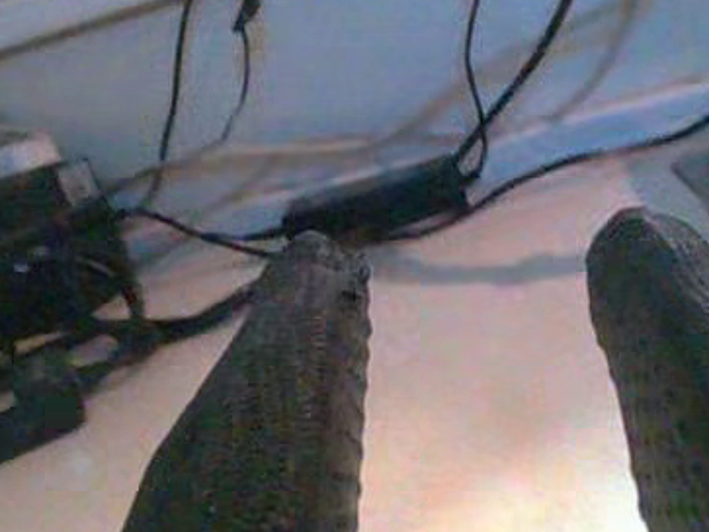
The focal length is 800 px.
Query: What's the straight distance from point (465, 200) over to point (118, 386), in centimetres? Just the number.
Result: 25.7
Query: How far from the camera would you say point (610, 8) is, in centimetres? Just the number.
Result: 53.1
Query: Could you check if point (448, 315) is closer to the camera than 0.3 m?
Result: no
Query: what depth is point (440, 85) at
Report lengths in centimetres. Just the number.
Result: 56.7
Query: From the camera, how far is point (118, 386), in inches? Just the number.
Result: 17.5
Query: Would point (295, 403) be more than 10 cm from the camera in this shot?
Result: no
